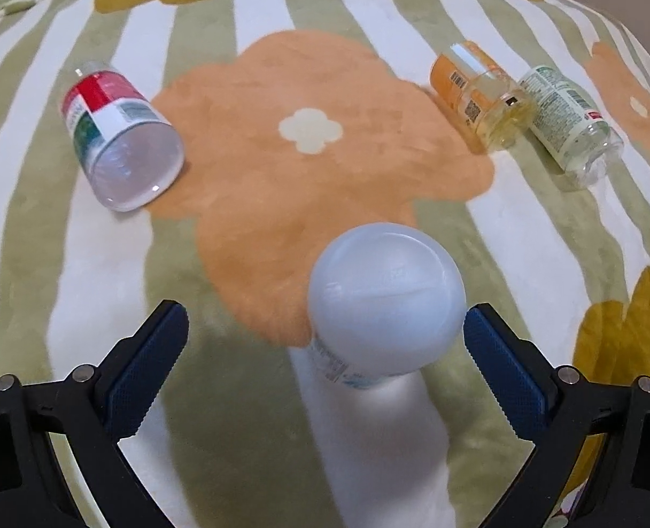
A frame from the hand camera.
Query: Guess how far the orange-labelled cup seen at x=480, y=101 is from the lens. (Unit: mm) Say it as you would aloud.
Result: Two hundred twenty-two millimetres
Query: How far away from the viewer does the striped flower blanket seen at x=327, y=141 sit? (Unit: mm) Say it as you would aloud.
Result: Two hundred thirty-nine millimetres
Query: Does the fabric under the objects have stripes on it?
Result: Yes, the fabric has stripes on it.
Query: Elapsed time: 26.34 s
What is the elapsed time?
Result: The elapsed time is 26.34 s.
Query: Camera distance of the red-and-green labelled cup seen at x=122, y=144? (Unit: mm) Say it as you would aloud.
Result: One hundred fifty-nine millimetres
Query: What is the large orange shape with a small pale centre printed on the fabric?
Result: A flower
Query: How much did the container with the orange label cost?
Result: The photo doesn't show a price, so I can't tell what it cost.
